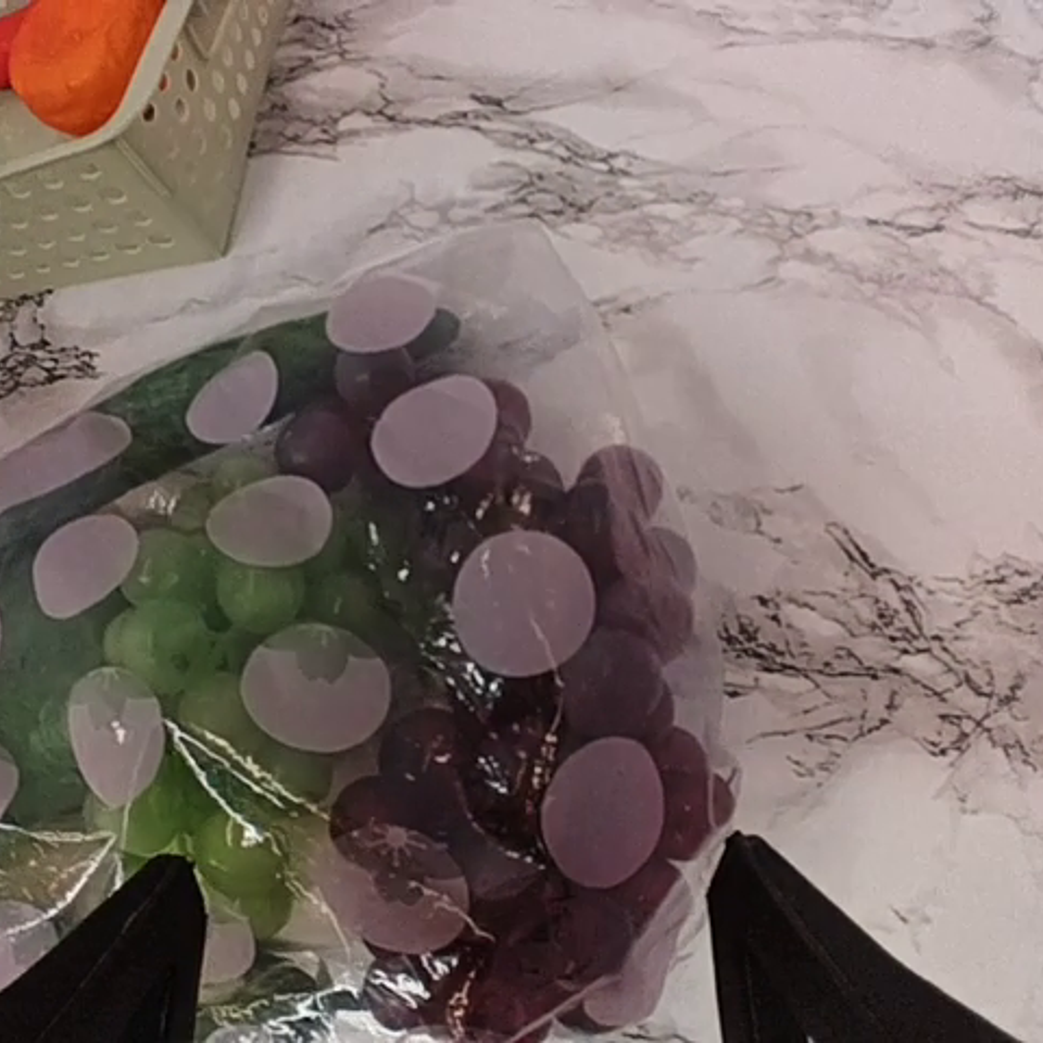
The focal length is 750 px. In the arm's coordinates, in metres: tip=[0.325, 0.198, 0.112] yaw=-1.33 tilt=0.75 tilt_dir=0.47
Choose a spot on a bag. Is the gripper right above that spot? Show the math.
Bag: at (335, 618)
Where the gripper would land: (493, 847)
Gap right in the picture ≈ -0.031 m
Gap up in the picture ≈ 0.044 m
Picture right, in the arm's axes = (cos(yaw), sin(yaw)) = (cos(-1.33), sin(-1.33)) = (0.238, -0.971)
Picture up, in the arm's axes = (-sin(yaw), cos(yaw)) = (0.971, 0.238)
Move = gap right × picture right + gap up × picture up = -0.031 × (0.238, -0.971) + 0.044 × (0.971, 0.238) = (0.035, 0.041) m
New position = tip + move = (0.325, 0.198) + (0.035, 0.041) = (0.360, 0.239) m
Distance to move = √(0.035² + 0.041²) = 0.054 m
Lined up (within 0.02 m)? 0.054 ≥ 0.02, so no
